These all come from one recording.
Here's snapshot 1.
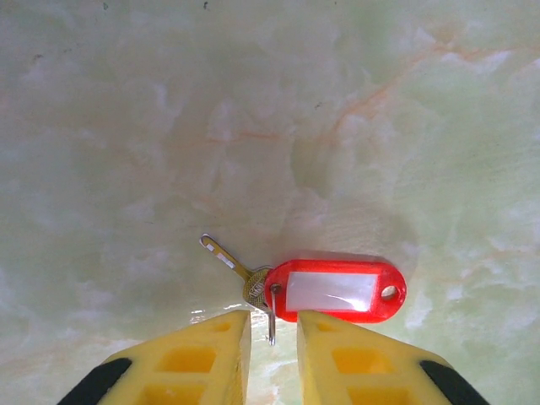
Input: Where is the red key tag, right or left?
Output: right
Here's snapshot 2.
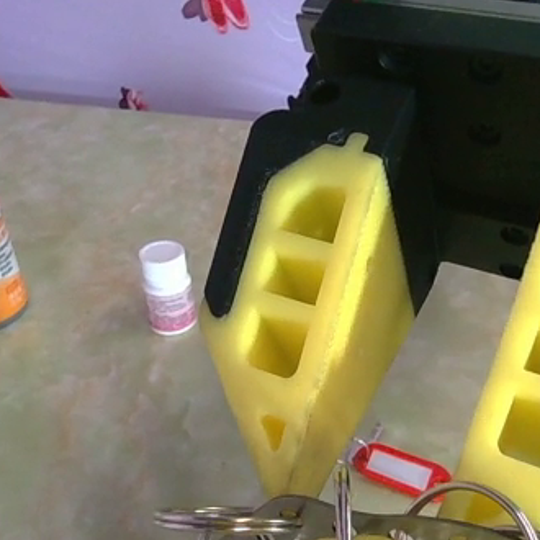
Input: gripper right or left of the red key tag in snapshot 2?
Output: left
